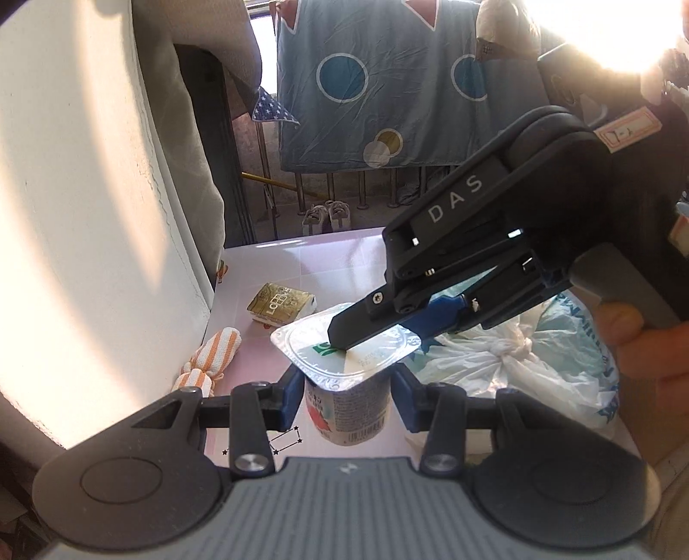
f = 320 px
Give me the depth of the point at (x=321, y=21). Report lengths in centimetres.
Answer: Depth: 96.0 cm.
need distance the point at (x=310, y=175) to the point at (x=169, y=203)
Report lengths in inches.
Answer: Estimated: 48.6 in.
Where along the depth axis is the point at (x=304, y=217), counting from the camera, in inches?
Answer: It's roughly 53.6 in from the lens.
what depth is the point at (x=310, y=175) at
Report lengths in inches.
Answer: Approximately 58.4 in.
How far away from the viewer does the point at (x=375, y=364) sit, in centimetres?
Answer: I'd estimate 12.6 cm.
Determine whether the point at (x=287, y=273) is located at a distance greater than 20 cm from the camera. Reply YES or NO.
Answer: YES
